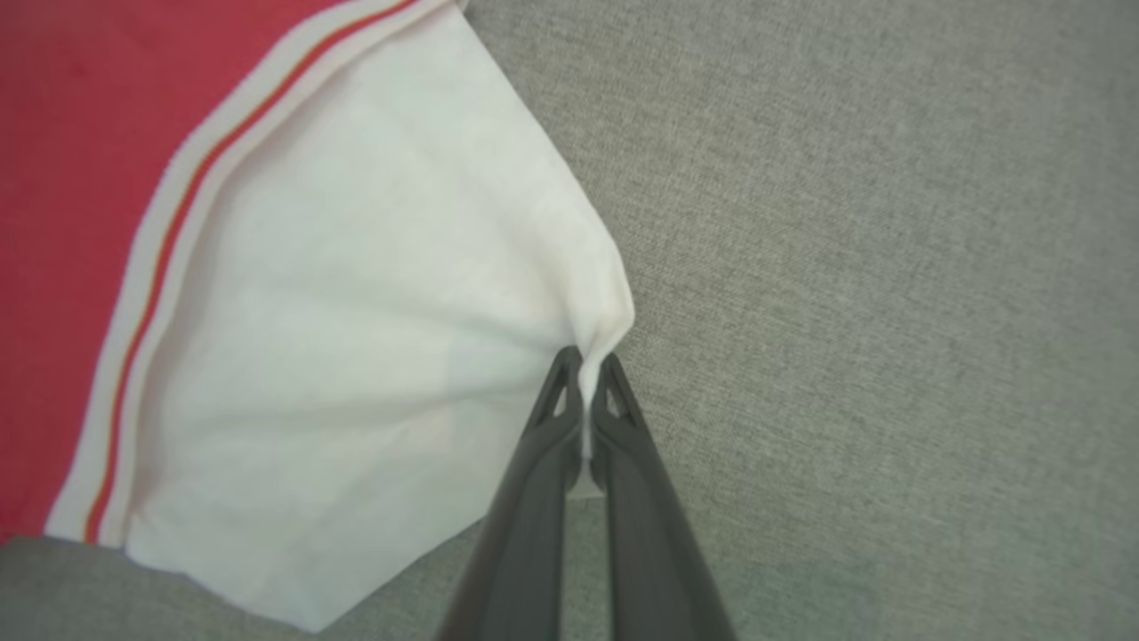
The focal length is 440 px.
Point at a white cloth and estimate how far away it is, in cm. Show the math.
Position in the image: (405, 265)
Opposite edges: (139, 562), (553, 148)
Apparent size = √((553 - 139)² + (562 - 148)²) = 585 px
Real size ≈ 14.6 cm
Depth = focal length × real size / apparent size = 440 × 14.6 / 585 = 11.0 cm
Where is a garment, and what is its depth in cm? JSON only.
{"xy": [286, 330], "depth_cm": 10.5}
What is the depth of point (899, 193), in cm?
11.6
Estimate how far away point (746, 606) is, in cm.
10.8
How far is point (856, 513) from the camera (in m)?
0.111
